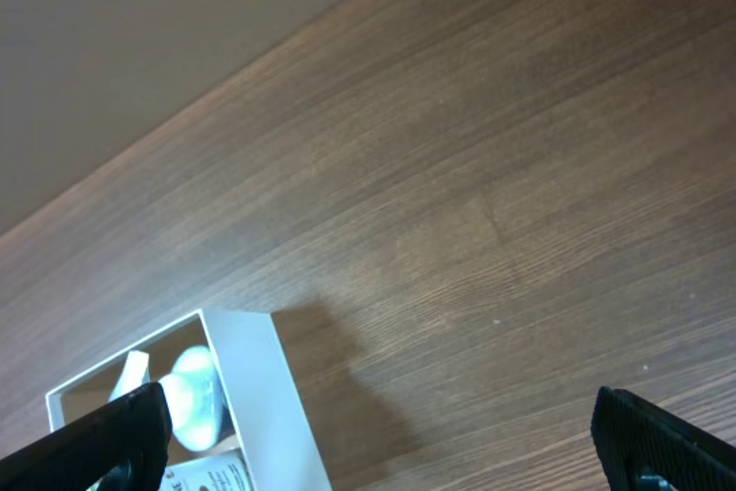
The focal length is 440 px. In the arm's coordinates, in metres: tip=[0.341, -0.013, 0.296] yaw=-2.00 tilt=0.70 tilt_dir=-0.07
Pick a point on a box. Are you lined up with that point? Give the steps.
Box: pixel (270, 431)
Going straight down, the gripper lands at: (494, 357)
Error right in the picture: about -0.180 m
Error up in the picture: about -0.060 m
Picture right, in the arm's axes = (cos(yaw), sin(yaw)) = (cos(-2.00), sin(-2.00)) = (-0.416, -0.909)
Picture up, in the arm's axes = (-sin(yaw), cos(yaw)) = (0.909, -0.416)
Move = error right * picture right + error up * picture up = -0.180 * (-0.416, -0.909) + (-0.060) * (0.909, -0.416) = (0.020, 0.189) m
Goal = tip + move = (0.341, -0.013) + (0.020, 0.189) = (0.361, 0.176) m
Distance to move = sqrt(0.020^2 + 0.189^2) = 0.190 m
Lined up (within 0.02 m)? 0.190 >= 0.02, so no
